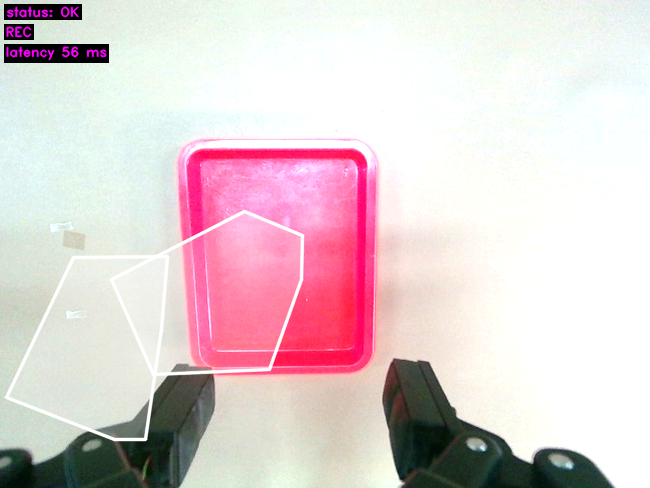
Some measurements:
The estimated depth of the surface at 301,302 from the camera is 583mm.
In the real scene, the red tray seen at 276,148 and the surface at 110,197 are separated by 247mm, point to point.
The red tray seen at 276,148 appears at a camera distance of 519mm.
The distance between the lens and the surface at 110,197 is 547mm.
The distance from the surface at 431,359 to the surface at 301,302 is 221mm.
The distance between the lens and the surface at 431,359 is 608mm.
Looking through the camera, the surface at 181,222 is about 529mm away.
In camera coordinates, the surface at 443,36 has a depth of 517mm.
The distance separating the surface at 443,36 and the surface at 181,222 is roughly 429mm.
